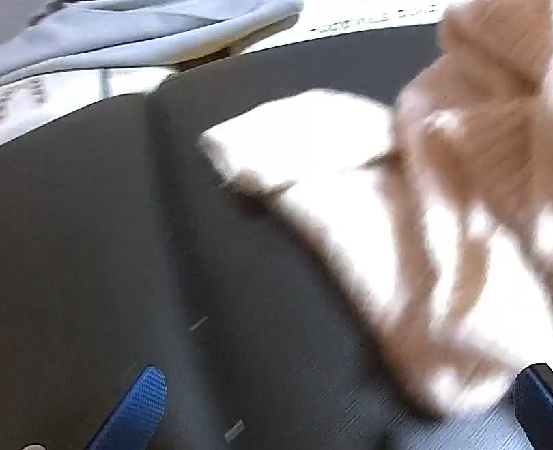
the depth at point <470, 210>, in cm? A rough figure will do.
16 centimeters
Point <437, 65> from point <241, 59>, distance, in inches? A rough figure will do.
9 inches
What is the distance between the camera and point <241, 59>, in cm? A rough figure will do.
40 centimeters
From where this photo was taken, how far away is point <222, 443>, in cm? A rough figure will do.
18 centimeters
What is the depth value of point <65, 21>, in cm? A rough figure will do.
65 centimeters
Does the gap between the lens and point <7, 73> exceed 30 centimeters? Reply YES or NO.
YES
